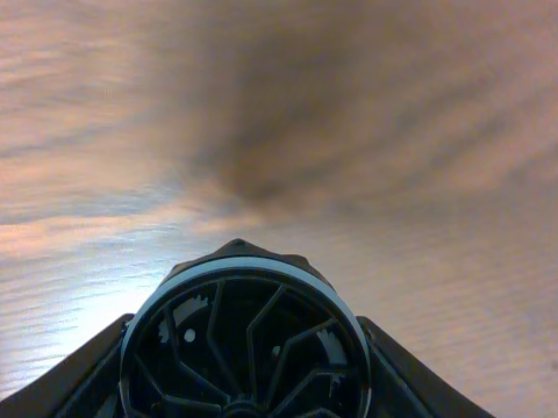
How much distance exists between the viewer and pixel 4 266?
0.516ft

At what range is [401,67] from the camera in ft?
0.554

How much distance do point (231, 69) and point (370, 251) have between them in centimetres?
10.1

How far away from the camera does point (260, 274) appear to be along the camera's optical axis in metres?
0.074

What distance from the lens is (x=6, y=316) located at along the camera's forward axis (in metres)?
0.159

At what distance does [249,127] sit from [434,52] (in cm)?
8.7

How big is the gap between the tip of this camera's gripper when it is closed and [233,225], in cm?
7.7

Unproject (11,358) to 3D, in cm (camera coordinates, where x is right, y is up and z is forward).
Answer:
(-12.3, -6.9, 16.1)

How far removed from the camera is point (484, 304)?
0.180 metres

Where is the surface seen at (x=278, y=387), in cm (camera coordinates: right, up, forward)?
(0.0, -3.5, 7.3)

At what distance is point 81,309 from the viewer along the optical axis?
0.531 ft

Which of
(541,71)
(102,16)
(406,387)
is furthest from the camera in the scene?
(541,71)

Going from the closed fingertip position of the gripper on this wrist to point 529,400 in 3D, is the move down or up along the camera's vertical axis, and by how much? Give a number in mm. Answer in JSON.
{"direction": "down", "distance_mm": 54}

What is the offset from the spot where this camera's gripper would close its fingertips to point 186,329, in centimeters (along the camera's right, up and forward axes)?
(-0.9, 1.0, -2.0)

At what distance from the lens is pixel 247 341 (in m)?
0.074

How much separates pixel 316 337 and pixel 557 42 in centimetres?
18.0

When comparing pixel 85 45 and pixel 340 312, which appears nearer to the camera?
pixel 340 312

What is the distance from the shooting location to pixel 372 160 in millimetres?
170

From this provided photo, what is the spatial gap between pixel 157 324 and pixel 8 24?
0.158 meters

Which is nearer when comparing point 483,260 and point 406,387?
point 406,387

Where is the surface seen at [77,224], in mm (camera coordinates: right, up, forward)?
(-90, -7, 159)

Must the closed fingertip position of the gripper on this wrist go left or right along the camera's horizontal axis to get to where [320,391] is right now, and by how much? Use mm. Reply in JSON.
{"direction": "right", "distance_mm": 18}

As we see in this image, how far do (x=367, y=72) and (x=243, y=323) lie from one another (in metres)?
0.132

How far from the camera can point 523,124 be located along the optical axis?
0.176 meters

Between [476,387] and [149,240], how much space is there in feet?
0.539

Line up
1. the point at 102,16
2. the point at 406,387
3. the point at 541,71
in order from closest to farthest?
1. the point at 406,387
2. the point at 102,16
3. the point at 541,71

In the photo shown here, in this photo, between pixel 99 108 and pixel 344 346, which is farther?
pixel 99 108
